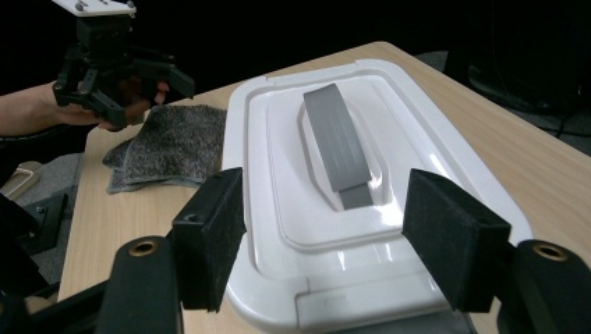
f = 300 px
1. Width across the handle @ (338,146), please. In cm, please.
Looks like 2.4 cm.
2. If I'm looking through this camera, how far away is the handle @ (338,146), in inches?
About 7.2 in from the camera.
